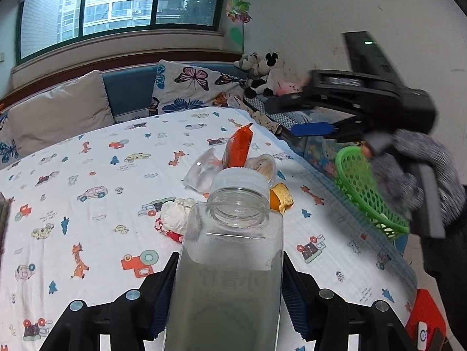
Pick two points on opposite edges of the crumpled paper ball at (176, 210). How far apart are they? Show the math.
True size: about 3.6 cm
Endpoints: (169, 230), (182, 198)
Size in pixels = sqrt((182 - 169)^2 + (230 - 198)^2) = 35 px
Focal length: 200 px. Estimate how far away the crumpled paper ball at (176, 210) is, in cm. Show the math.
Depth = focal length * true size / size in pixels = 200 * 3.6 / 35 = 20.6 cm
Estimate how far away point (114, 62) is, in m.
0.964
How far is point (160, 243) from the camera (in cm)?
23.5
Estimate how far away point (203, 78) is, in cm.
103.9
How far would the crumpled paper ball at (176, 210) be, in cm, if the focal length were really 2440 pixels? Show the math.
Depth = focal length * true size / size in pixels = 2440 * 3.6 / 35 = 251.0 cm
